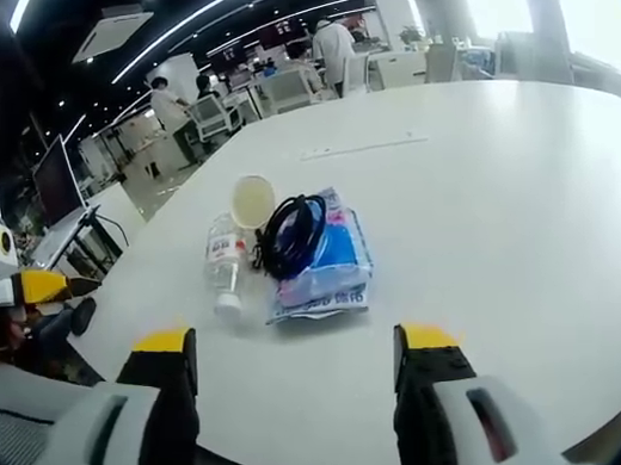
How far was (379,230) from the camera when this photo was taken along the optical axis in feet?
1.049

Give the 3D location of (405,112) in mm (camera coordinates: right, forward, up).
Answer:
(279, 635, 342)

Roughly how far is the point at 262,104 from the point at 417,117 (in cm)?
346.1

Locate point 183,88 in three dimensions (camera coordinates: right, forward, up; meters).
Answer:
(-2.589, 4.119, 2.978)

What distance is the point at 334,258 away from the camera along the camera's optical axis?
0.835ft

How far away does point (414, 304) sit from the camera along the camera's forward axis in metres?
0.224

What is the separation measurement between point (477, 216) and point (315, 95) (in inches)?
91.72

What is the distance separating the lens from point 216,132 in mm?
2739

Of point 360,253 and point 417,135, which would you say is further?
point 417,135

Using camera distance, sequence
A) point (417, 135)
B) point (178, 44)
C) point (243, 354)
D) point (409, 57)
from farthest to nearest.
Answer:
point (178, 44) → point (409, 57) → point (417, 135) → point (243, 354)

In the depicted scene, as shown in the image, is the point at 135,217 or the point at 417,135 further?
the point at 135,217

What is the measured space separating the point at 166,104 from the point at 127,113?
228.4 centimetres

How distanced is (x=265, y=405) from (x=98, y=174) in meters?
5.855

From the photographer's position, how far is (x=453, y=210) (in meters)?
0.299

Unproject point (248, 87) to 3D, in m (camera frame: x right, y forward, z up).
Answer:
(-0.874, 3.187, 2.127)

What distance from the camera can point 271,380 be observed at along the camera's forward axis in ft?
0.681

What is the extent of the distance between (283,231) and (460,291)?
238 millimetres

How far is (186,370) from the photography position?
74 mm

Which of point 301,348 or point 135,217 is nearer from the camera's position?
point 301,348

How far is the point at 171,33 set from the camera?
9.479 feet

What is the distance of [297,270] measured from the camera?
261 millimetres

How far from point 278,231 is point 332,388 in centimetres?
22.0

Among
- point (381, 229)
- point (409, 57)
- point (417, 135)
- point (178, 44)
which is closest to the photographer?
point (381, 229)
